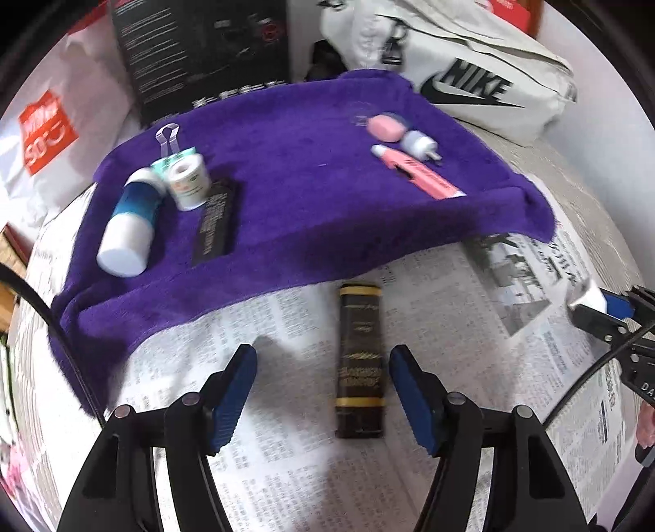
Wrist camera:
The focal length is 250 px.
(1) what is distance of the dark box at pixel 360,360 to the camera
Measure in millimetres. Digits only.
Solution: 115
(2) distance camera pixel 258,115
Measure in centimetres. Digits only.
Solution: 20.8
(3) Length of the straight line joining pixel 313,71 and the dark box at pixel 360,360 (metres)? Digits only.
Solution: 0.392
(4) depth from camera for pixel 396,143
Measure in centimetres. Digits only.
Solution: 19.6
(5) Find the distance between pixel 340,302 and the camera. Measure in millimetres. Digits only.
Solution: 132
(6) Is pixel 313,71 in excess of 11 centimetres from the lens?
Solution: Yes
